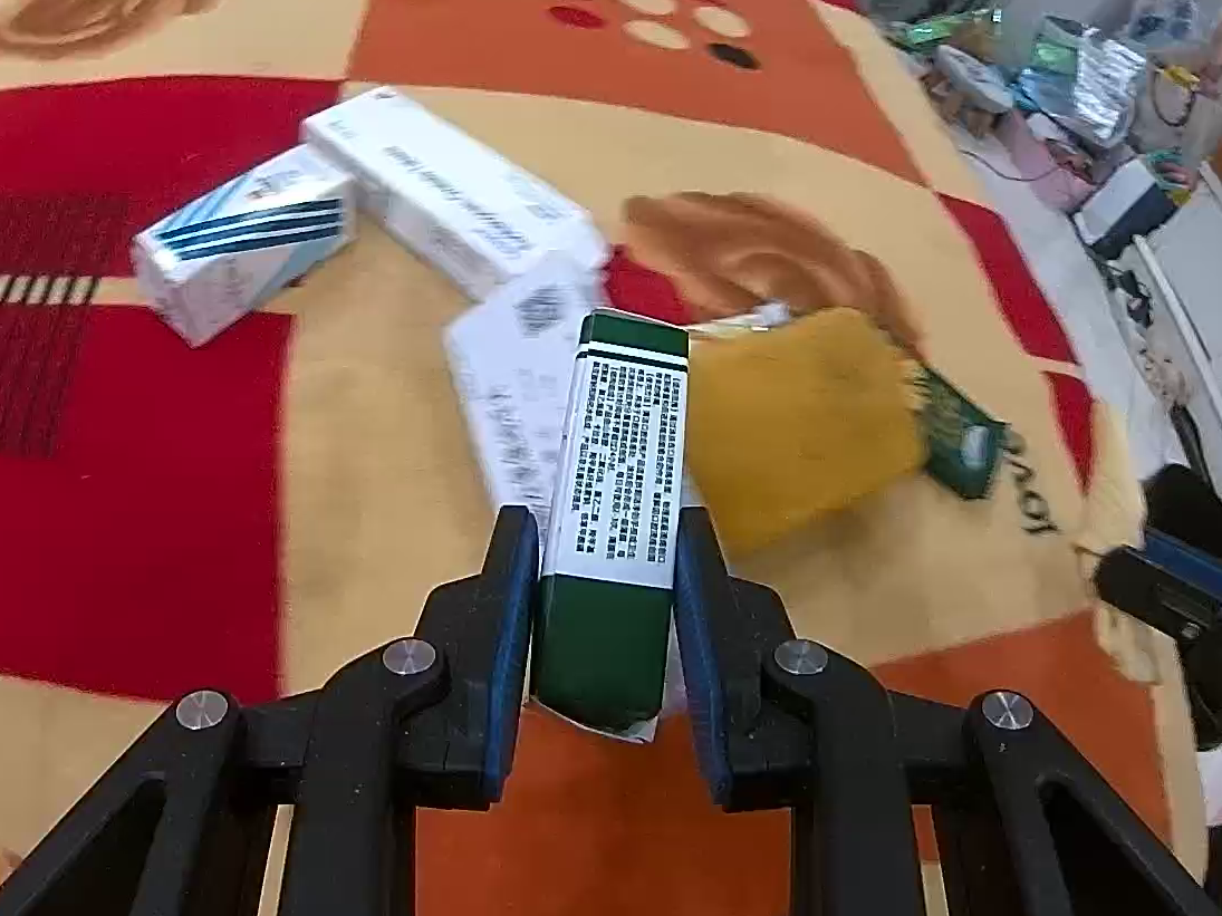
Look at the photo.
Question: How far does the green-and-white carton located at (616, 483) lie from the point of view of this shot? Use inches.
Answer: About 4.6 in

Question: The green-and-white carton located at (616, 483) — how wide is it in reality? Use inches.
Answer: About 0.9 in

